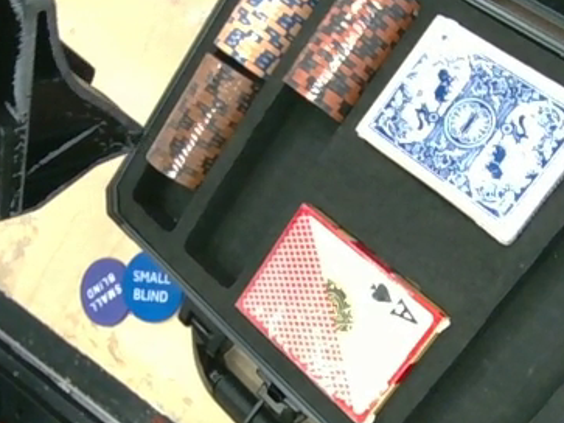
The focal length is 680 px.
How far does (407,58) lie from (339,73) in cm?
3.3

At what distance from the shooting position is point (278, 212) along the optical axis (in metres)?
0.377

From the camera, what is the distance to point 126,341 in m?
0.461

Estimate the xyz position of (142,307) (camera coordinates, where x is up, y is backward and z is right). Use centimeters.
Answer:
(-6.4, -45.0, -9.4)

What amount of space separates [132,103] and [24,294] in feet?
0.562

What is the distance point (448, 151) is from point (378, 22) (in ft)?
0.234

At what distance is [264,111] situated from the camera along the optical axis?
365 mm

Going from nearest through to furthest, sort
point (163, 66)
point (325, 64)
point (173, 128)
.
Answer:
1. point (325, 64)
2. point (173, 128)
3. point (163, 66)

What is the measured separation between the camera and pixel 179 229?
385 millimetres

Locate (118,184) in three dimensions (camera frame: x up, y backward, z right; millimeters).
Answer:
(16, -413, -99)

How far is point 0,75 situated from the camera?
245 mm

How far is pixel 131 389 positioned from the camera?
456mm

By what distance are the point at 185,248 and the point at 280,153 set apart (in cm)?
7.5

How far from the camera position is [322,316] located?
0.324 m

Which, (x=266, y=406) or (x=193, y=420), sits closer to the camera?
(x=266, y=406)

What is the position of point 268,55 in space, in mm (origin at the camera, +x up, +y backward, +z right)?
(80, -360, -7)

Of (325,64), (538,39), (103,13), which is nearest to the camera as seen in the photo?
(538,39)

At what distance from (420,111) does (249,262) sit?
4.57 inches

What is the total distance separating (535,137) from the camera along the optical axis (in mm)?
288

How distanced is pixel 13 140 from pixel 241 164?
14.4 centimetres

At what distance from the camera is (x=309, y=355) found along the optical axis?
32.5 centimetres

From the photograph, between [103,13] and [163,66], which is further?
[103,13]
